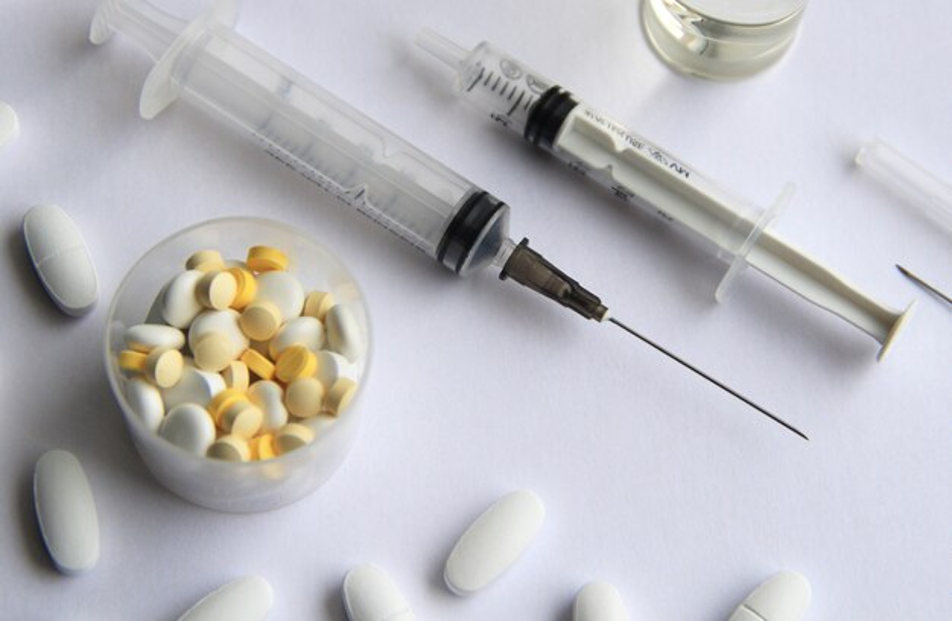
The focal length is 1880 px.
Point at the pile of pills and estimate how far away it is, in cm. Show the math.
Pixel: (241, 359)
Edges: (119, 366), (362, 347)
Span in the image = √((362 - 119)² + (366 - 347)²) = 244 px
Physical span ≈ 3.6 cm
Depth = focal length · physical span / span in the image = 1880 · 3.6 / 244 = 27.7 cm
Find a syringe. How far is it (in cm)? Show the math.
Pixel: (654, 180)
Edges: (422, 34), (896, 331)
Span in the image = √((896 - 422)² + (331 - 34)²) = 559 px
Physical span ≈ 8.9 cm
Depth = focal length · physical span / span in the image = 1880 · 8.9 / 559 = 29.9 cm
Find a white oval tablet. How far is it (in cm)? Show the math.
Pixel: (66, 512)
Edges: (52, 451), (78, 573)
Span in the image = √((78 - 52)² + (573 - 451)²) = 125 px
Physical span ≈ 1.8 cm
Depth = focal length · physical span / span in the image = 1880 · 1.8 / 125 = 27.1 cm
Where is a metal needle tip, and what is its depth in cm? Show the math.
Pixel: (709, 378)
Edges: (609, 318), (808, 439)
Span in the image = √((808 - 609)² + (439 - 318)²) = 233 px
Physical span ≈ 3.6 cm
Depth = focal length · physical span / span in the image = 1880 · 3.6 / 233 = 29.0 cm
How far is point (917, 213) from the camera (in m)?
0.307
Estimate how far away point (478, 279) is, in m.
0.299
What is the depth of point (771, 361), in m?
0.299
